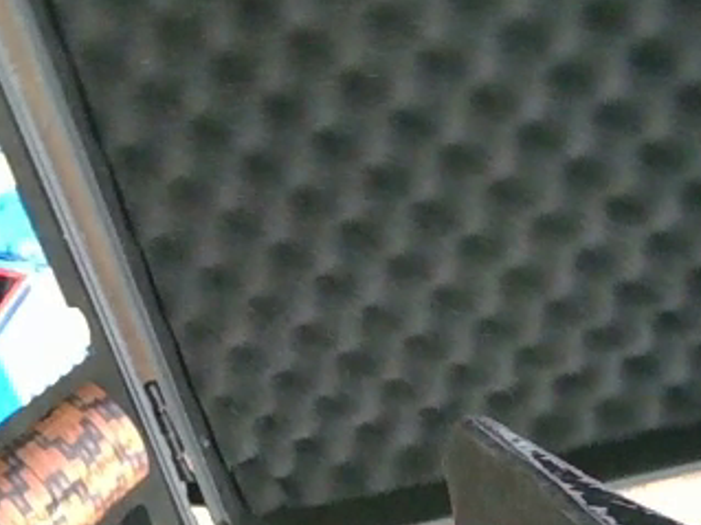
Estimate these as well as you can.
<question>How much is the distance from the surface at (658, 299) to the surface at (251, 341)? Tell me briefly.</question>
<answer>Close to 14.0 cm.</answer>
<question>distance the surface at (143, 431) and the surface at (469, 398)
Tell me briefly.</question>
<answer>Around 12.0 cm.</answer>
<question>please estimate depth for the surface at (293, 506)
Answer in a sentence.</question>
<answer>It's 35.9 cm away.</answer>
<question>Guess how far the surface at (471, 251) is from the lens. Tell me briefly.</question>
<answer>Around 32.4 cm.</answer>
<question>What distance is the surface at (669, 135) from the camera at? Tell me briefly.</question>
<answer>Close to 31.1 cm.</answer>
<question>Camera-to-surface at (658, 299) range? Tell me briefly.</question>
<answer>Roughly 34.1 cm from the viewpoint.</answer>
